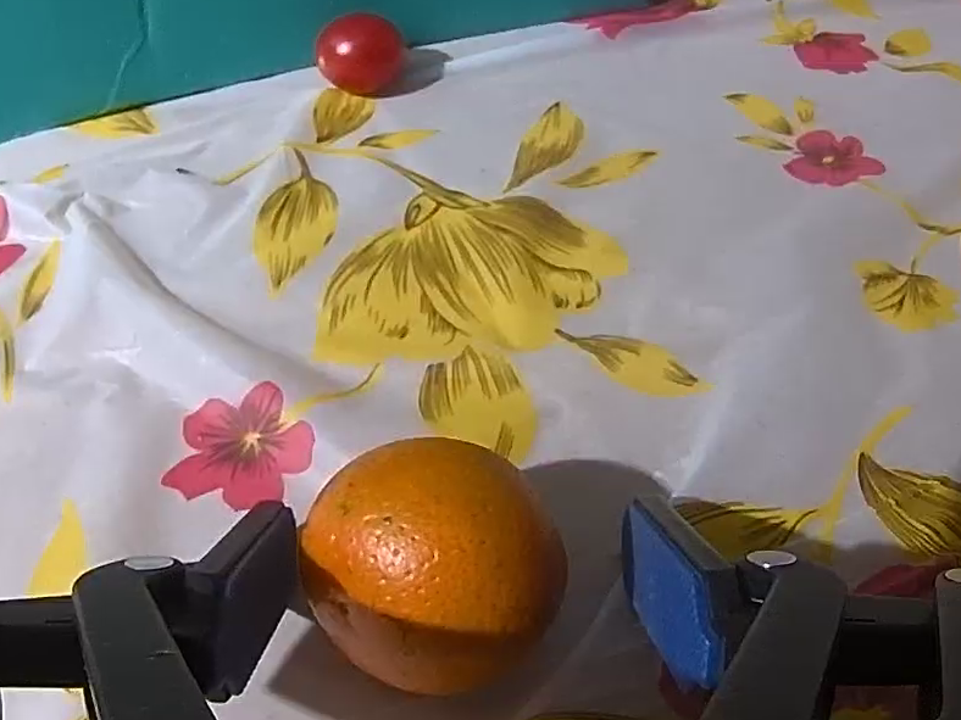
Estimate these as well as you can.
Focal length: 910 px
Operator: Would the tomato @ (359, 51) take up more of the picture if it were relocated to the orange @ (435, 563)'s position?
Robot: yes
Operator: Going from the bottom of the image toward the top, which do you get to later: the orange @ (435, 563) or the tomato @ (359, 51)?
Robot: the tomato
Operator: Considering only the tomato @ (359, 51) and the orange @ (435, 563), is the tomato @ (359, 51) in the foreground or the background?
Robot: the background
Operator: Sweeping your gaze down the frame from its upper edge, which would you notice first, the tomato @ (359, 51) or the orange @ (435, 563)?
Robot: the tomato
